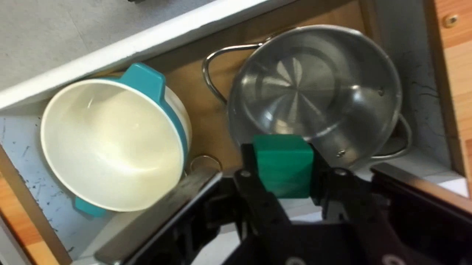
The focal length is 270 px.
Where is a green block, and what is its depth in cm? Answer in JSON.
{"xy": [285, 169], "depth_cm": 14.3}
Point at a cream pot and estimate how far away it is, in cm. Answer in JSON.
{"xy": [110, 147], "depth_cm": 29.7}
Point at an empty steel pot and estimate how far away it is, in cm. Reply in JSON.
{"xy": [309, 84], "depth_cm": 23.3}
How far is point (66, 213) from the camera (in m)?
0.264
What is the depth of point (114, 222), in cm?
30.0
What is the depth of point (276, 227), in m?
0.083
